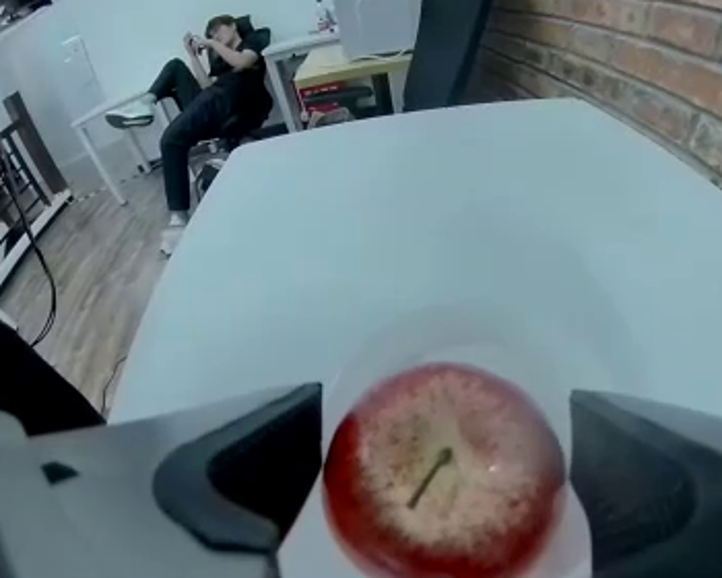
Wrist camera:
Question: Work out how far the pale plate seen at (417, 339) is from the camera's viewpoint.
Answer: Around 0.196m

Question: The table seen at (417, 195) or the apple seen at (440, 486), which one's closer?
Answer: The apple

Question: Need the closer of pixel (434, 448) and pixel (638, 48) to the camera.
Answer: Pixel (434, 448)

